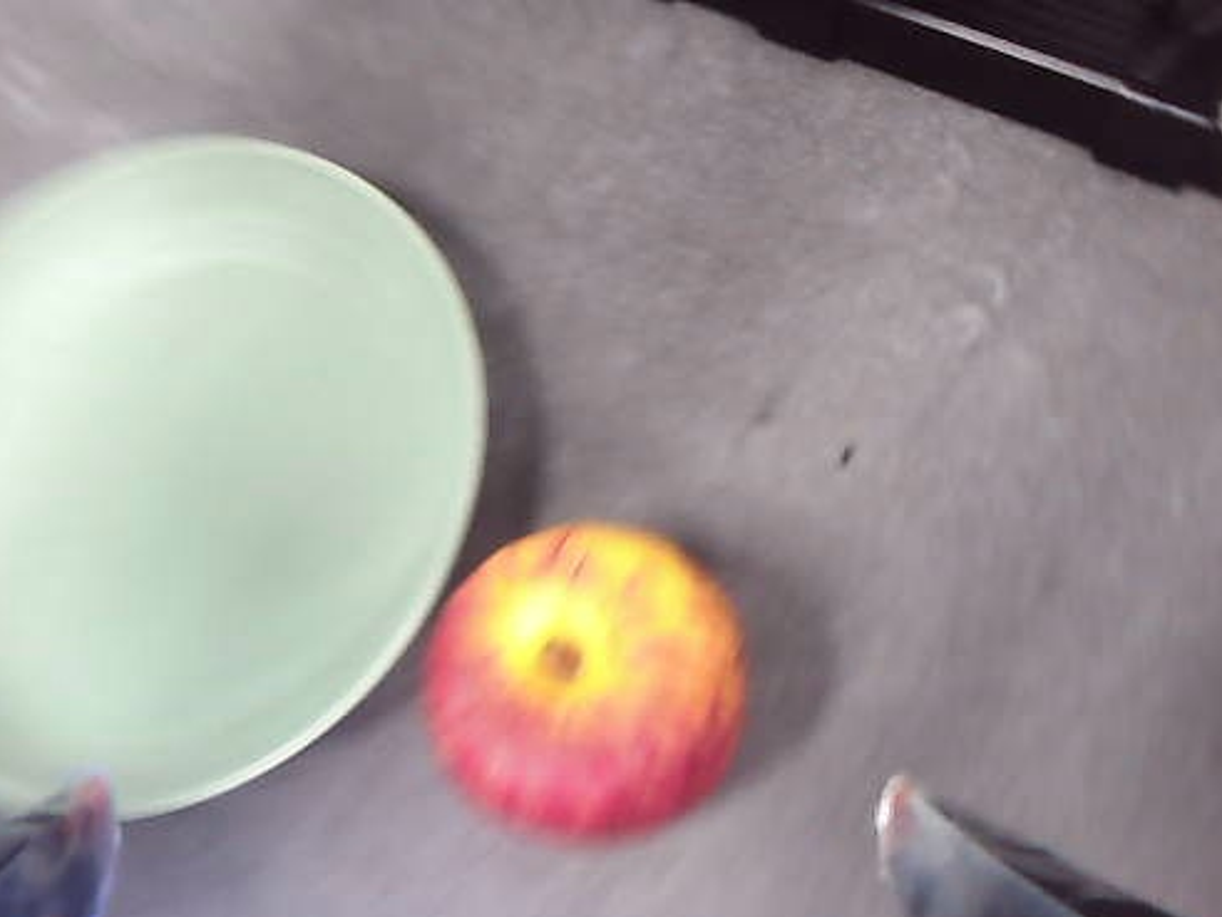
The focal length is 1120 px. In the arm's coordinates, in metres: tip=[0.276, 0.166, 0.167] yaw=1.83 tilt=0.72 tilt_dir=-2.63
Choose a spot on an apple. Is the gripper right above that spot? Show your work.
Apple: at (587, 674)
Where the gripper would land: (632, 893)
Gap right in the image ~ -0.002 m
Gap up in the image ~ 0.040 m
Image right, in the arm's axes = (cos(yaw), sin(yaw)) = (cos(1.83), sin(1.83)) = (-0.256, 0.967)
Image up, in the arm's axes = (-sin(yaw), cos(yaw)) = (-0.967, -0.256)
Move = gap right * image right + gap up * image up = -0.002 * (-0.256, 0.967) + 0.040 * (-0.967, -0.256) = (-0.038, -0.012) m
New position = tip + move = (0.276, 0.166) + (-0.038, -0.012) = (0.238, 0.154) m
Distance to move = sqrt((-0.038)**2 + (-0.012)**2) = 0.040 m
Lined up (within 0.02 m)? 0.040 >= 0.02, so no
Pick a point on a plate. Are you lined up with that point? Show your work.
Plate: at (150, 460)
Where the gripper would land: (632, 893)
Gap right in the image ~ -0.144 m
Gap up in the image ~ 0.128 m
Image right, in the arm's axes = (cos(yaw), sin(yaw)) = (cos(1.83), sin(1.83)) = (-0.256, 0.967)
Image up, in the arm's axes = (-sin(yaw), cos(yaw)) = (-0.967, -0.256)
Move = gap right * image right + gap up * image up = -0.144 * (-0.256, 0.967) + 0.128 * (-0.967, -0.256) = (-0.087, -0.172) m
New position = tip + move = (0.276, 0.166) + (-0.087, -0.172) = (0.189, -0.006) m
Distance to move = sqrt((-0.087)**2 + (-0.172)**2) = 0.193 m
Lined up (within 0.02 m)? 0.193 >= 0.02, so no
